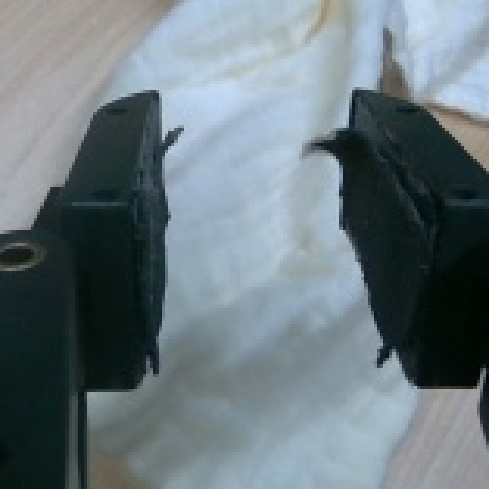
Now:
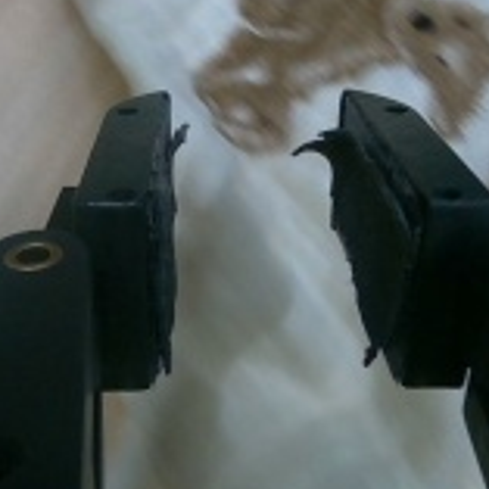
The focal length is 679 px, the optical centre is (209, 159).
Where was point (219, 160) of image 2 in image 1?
hidden
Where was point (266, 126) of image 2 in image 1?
hidden
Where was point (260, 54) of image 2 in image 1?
hidden
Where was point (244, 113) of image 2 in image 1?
hidden
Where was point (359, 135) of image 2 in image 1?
on the gripper
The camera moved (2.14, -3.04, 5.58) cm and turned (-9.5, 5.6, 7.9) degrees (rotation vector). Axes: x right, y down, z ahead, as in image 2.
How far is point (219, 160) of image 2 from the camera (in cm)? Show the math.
Match in image 1: hidden, so can't triangulate
Estimated depth ≈ 14.2 cm
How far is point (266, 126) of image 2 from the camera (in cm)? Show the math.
Match in image 1: hidden, so can't triangulate
Estimated depth ≈ 14.7 cm
